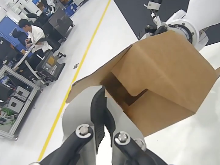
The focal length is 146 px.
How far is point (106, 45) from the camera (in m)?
2.444
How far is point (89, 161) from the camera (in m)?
0.093
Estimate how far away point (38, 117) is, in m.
2.649
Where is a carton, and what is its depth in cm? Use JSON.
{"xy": [166, 74], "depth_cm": 12.3}
